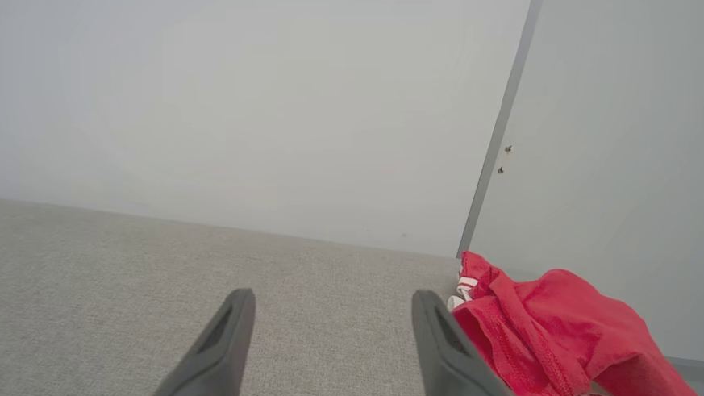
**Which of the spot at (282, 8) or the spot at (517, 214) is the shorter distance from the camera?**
I'd say the spot at (282, 8).

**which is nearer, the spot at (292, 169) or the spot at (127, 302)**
The spot at (127, 302) is in front.

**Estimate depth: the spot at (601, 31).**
It's about 63.3 centimeters away.

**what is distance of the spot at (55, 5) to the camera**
57.9 centimeters or so.

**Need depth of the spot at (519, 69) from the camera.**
63.8 centimeters from the camera.

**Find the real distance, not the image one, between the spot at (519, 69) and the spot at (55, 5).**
70.9 centimeters

